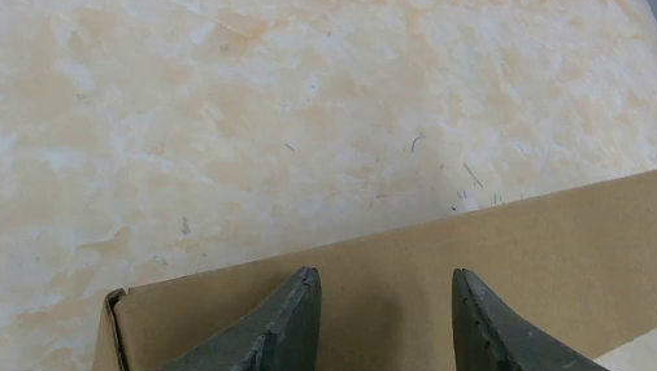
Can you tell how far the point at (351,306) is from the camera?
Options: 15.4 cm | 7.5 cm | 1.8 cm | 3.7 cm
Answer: 15.4 cm
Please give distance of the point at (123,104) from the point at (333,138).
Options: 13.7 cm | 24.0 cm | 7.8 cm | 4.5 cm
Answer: 13.7 cm
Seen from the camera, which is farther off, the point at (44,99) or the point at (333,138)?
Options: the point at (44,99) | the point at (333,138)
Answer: the point at (333,138)
